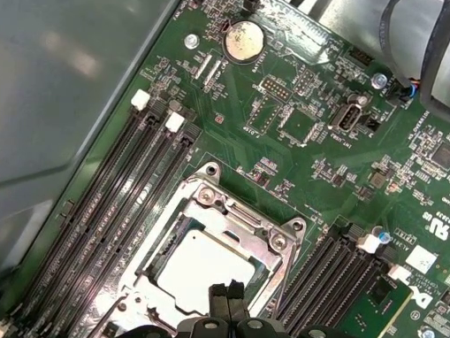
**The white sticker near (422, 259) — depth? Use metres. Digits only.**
0.188

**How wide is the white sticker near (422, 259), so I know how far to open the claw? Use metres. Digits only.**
0.013

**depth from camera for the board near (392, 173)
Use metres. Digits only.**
0.185

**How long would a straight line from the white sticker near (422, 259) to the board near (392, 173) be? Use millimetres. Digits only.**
51

